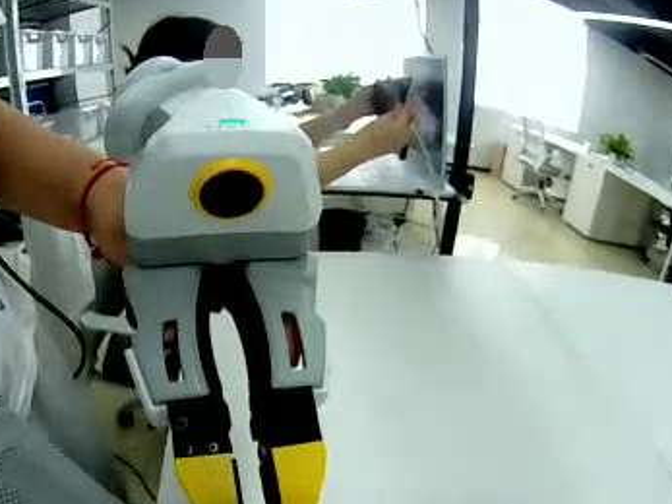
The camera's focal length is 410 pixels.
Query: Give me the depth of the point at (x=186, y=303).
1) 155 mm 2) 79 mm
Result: 1)
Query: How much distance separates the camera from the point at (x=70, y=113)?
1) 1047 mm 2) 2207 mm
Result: 2)
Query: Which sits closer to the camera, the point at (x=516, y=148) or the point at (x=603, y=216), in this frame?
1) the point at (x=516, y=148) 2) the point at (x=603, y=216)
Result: 2)
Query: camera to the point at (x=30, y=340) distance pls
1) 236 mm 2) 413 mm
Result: 1)
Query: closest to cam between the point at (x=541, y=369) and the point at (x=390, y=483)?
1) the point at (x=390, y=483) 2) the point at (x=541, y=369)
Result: 1)
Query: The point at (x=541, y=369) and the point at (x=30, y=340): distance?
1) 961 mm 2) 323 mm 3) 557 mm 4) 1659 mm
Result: 3)
